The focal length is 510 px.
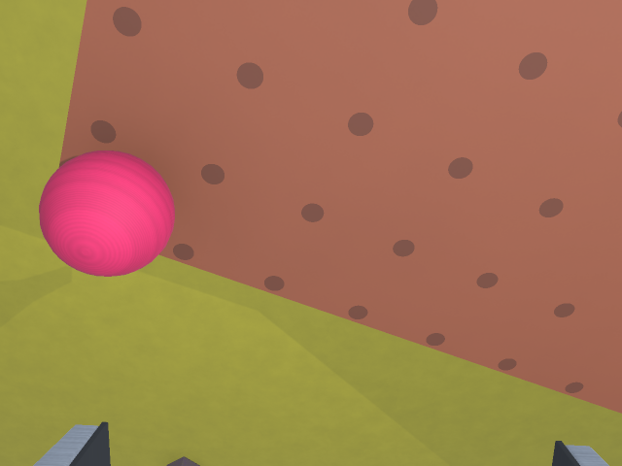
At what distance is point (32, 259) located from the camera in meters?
1.237

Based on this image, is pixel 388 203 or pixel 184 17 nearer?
pixel 184 17

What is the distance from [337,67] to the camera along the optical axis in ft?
0.532

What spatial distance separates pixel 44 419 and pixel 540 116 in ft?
6.094

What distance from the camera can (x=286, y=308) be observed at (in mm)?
1309

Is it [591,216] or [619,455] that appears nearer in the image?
[591,216]

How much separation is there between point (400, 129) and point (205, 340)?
1300 mm

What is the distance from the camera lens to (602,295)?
0.710ft

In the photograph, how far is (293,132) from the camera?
0.176 meters

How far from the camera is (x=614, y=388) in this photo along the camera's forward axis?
252 millimetres

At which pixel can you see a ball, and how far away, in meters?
[106, 213], 0.152 meters

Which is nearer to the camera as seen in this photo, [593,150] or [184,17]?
[184,17]

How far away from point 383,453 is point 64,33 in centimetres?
151.6

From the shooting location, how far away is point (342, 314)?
22.7cm

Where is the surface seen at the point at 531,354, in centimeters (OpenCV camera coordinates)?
(10.4, 5.8, 24.0)

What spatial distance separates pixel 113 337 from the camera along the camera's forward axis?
1.394m

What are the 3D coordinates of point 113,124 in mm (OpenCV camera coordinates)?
(-69, -38, 176)

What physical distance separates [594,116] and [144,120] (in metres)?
0.153
